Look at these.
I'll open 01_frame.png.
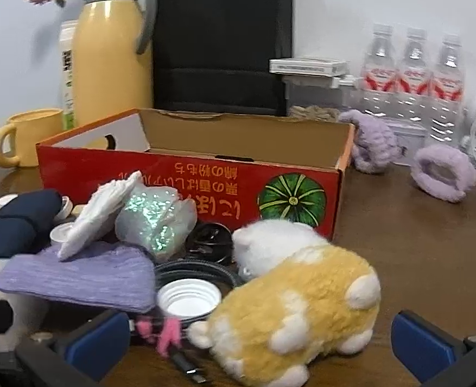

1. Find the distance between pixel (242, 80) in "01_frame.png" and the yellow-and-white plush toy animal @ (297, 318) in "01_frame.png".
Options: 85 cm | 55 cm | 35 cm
55 cm
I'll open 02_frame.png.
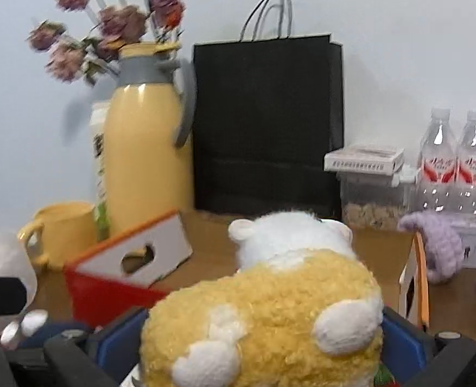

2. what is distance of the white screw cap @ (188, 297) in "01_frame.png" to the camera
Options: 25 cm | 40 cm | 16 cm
25 cm
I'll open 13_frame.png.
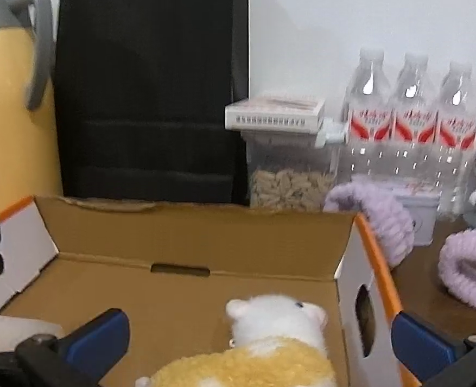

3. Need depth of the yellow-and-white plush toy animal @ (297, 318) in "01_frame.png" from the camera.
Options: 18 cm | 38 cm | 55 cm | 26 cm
18 cm
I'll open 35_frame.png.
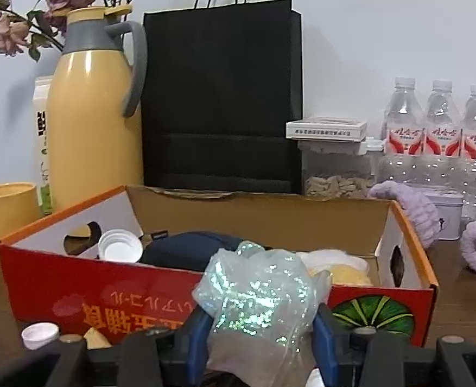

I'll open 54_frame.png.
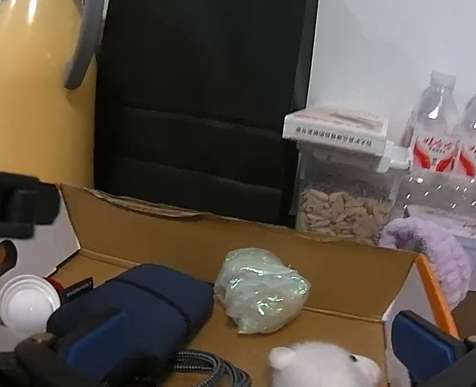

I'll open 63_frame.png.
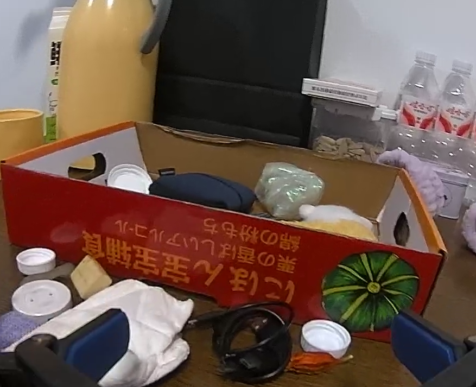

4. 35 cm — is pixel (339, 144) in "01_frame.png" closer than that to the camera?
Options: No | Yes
No
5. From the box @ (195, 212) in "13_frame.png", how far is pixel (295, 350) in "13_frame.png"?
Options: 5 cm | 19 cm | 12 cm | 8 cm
19 cm
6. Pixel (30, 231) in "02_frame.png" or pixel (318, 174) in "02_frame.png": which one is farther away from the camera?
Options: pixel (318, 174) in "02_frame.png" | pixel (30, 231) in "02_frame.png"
pixel (318, 174) in "02_frame.png"
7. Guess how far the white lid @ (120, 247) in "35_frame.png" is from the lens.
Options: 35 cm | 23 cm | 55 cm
35 cm
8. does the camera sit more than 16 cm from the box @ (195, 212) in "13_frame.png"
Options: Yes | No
Yes
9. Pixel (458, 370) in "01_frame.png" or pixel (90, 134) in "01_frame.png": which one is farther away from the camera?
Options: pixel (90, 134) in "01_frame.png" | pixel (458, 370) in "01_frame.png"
pixel (90, 134) in "01_frame.png"
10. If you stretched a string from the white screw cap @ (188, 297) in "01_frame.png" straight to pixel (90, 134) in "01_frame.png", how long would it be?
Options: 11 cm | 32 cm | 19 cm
32 cm
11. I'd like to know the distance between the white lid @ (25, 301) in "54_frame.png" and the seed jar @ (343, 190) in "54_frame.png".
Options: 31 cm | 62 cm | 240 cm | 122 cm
31 cm
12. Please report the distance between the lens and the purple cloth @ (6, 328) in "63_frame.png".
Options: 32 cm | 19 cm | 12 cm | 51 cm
19 cm
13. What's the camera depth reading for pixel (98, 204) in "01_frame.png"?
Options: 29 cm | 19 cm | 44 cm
29 cm
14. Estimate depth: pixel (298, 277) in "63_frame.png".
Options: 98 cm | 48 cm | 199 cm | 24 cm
24 cm
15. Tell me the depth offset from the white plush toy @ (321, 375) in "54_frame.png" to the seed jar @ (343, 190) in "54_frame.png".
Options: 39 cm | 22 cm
22 cm
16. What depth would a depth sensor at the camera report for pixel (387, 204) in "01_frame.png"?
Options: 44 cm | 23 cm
44 cm
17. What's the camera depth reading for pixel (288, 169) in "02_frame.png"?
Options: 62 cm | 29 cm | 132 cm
62 cm
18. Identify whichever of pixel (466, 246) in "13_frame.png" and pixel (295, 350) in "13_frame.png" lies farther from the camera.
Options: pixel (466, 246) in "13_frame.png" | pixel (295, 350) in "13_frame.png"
pixel (466, 246) in "13_frame.png"
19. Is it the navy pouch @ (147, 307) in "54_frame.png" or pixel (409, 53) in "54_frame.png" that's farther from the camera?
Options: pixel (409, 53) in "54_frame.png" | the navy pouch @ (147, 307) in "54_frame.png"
pixel (409, 53) in "54_frame.png"
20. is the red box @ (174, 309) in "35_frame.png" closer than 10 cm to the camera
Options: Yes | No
No
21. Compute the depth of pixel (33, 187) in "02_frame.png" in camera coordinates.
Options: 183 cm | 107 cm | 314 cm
107 cm
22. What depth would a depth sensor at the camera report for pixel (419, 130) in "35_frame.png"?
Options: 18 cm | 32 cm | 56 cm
56 cm
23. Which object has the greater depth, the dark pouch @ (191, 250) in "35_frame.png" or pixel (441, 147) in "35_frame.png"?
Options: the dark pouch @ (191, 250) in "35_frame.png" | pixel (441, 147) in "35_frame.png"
pixel (441, 147) in "35_frame.png"
